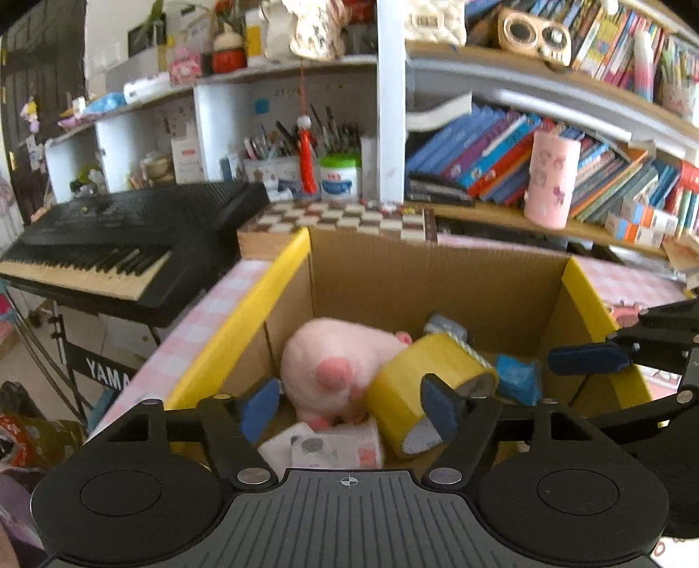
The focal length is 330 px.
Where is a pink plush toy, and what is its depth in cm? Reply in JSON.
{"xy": [331, 359], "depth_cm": 19.8}
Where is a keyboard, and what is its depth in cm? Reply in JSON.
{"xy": [129, 255], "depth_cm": 46.1}
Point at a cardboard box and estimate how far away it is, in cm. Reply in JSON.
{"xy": [510, 298], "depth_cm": 25.3}
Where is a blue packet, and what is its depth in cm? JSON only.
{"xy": [520, 381], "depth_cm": 24.0}
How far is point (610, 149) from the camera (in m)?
0.433
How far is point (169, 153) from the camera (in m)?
0.750
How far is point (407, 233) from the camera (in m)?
0.422
